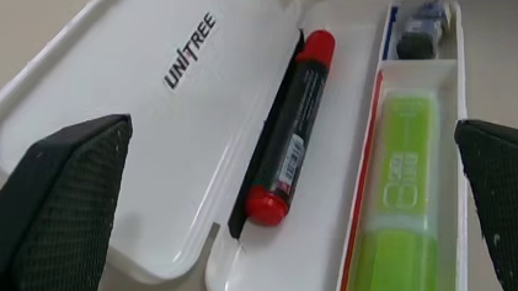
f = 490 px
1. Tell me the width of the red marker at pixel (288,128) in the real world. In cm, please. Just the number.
1.5
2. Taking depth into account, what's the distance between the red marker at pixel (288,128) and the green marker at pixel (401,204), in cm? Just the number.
6.0
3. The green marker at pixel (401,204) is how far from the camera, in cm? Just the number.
17.1
